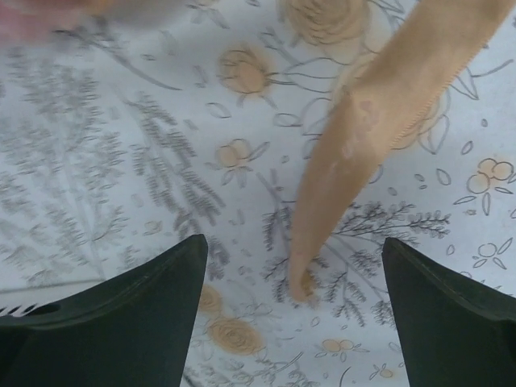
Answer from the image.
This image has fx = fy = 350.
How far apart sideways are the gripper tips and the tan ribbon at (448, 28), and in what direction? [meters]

0.050 to the right

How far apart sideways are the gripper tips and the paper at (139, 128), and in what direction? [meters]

0.071 to the left

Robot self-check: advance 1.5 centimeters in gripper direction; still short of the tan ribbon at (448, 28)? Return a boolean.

True

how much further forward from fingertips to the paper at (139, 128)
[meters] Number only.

0.042

